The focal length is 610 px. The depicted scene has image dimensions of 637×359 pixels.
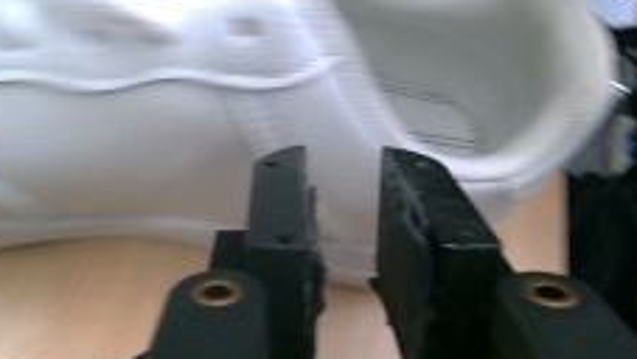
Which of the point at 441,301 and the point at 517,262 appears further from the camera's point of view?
the point at 517,262

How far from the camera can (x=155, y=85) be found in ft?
0.45

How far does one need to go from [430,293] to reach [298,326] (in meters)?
0.02

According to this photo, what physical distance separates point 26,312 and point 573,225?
0.23 metres

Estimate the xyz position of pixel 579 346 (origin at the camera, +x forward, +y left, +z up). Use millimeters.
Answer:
(64, -27, -17)

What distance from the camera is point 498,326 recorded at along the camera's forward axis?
73 millimetres

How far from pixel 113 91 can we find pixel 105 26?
14 millimetres

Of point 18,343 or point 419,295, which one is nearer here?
point 419,295

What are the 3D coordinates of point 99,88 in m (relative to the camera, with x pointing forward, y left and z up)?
(0.137, 0.050, 0.021)

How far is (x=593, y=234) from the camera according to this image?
28.4 centimetres

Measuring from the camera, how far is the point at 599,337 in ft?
0.21

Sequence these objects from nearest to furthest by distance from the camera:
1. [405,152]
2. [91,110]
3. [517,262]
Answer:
[405,152] → [91,110] → [517,262]

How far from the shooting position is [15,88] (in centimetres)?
13.6

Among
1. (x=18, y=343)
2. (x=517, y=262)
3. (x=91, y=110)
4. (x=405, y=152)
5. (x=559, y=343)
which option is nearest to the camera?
(x=559, y=343)

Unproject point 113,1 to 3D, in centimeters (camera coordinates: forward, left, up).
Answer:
(13.1, 4.5, 3.9)

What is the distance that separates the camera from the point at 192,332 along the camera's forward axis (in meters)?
0.06

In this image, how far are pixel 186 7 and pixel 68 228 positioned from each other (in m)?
0.07

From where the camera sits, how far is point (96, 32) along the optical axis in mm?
134

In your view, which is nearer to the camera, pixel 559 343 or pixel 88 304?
pixel 559 343

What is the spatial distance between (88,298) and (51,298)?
0.01 metres

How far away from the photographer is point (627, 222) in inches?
11.58

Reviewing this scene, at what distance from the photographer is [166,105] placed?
0.14m
